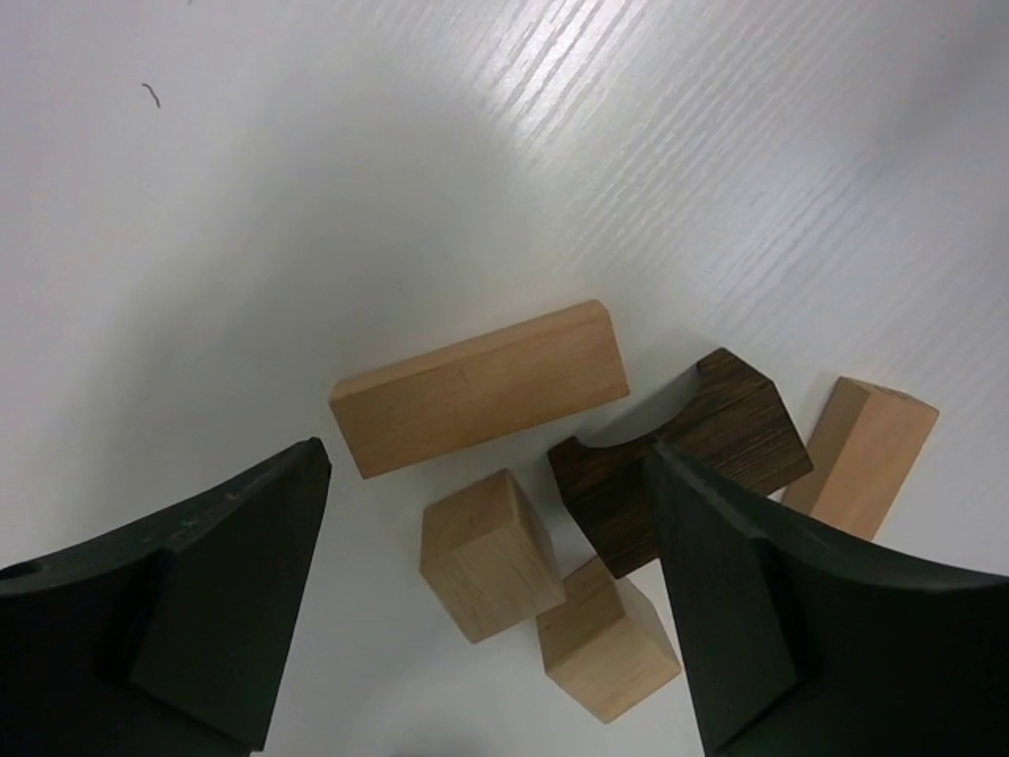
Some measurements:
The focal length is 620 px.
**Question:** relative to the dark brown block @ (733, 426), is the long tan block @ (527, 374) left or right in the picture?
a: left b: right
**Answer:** a

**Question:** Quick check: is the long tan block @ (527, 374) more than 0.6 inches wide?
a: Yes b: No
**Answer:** a

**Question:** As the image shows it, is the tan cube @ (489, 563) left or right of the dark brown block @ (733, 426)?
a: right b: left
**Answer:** b

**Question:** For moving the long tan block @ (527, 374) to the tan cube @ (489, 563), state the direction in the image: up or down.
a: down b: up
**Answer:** a

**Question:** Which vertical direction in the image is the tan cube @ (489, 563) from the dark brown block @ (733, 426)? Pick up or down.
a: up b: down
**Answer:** b

